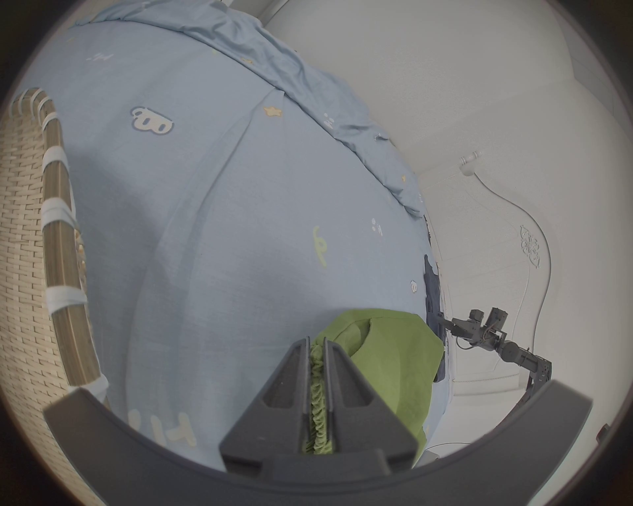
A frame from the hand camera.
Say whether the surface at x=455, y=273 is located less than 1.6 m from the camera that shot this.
Yep
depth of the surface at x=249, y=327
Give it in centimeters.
12.5 cm
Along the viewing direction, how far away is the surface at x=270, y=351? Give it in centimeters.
12.9 cm
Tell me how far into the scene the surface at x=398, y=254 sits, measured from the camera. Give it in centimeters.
41.8 cm
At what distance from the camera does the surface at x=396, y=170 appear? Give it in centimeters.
54.2 cm
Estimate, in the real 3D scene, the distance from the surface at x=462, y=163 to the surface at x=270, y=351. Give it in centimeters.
146.0 cm
